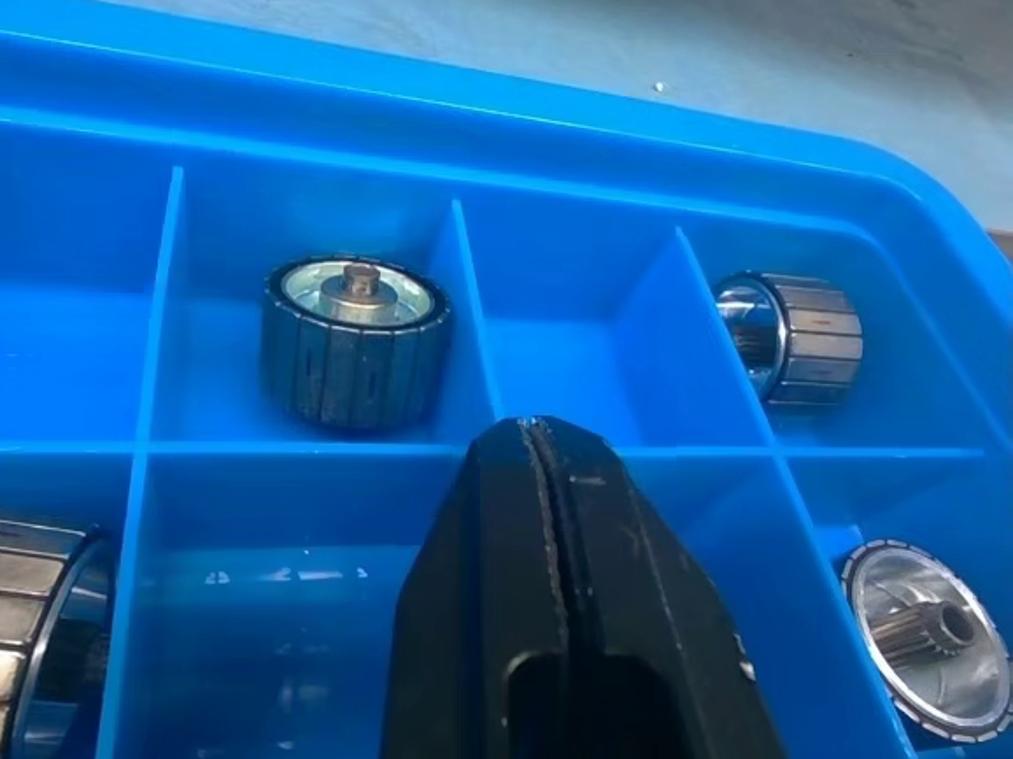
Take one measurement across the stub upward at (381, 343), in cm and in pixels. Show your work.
Real span ≈ 3.2 cm
Opposite edges: (263, 343), (446, 343)
Apparent span = 446 - 263 = 183 px
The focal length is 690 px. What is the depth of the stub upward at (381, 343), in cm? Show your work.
Depth = focal length * real span / apparent span = 690 * 3.2 / 183 = 12.1 cm
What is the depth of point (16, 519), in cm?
8.6
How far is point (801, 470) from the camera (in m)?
0.124
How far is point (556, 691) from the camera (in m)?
0.060
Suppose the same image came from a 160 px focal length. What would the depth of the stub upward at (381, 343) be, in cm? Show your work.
Depth = focal length * real span / apparent span = 160 * 3.2 / 183 = 2.8 cm
